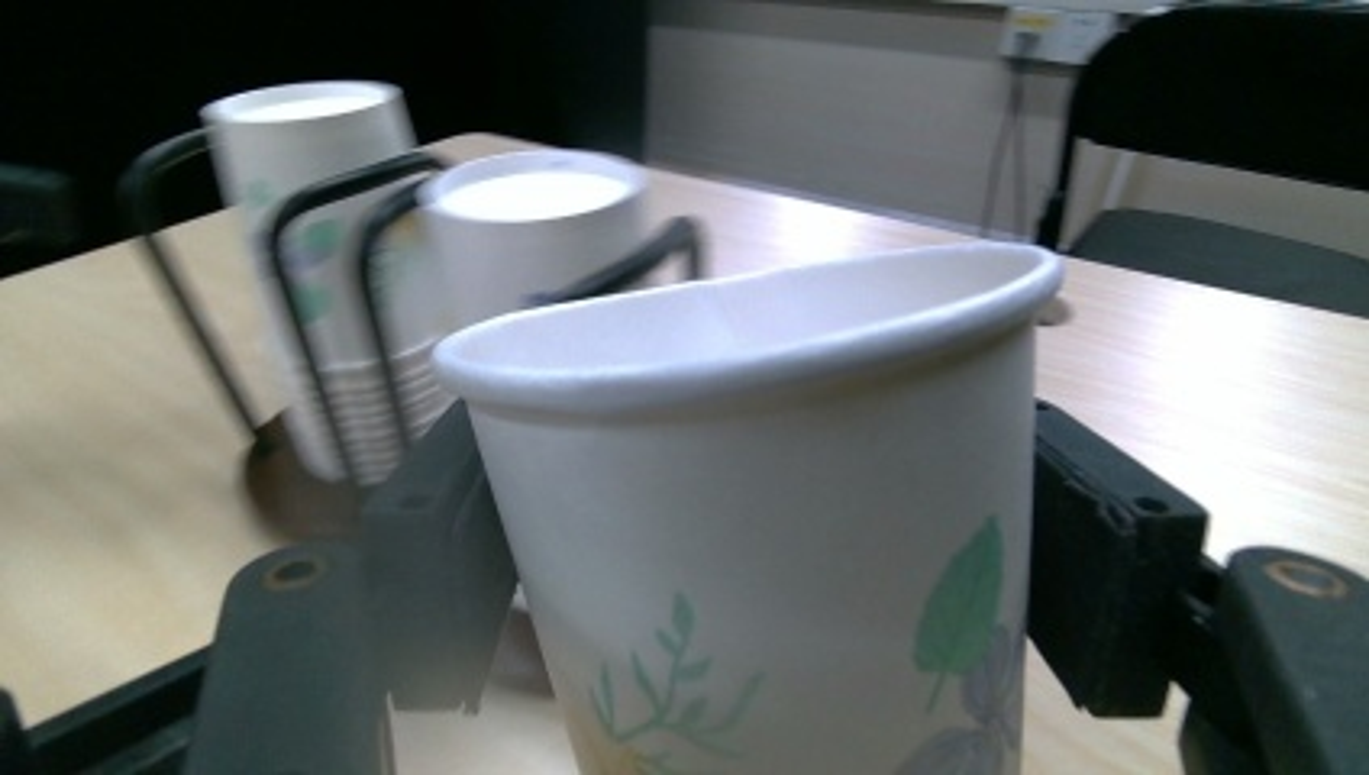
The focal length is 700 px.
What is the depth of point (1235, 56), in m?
0.70
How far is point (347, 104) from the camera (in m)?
0.21
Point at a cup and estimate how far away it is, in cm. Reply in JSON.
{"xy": [753, 434], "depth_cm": 5.2}
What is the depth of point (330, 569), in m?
0.06
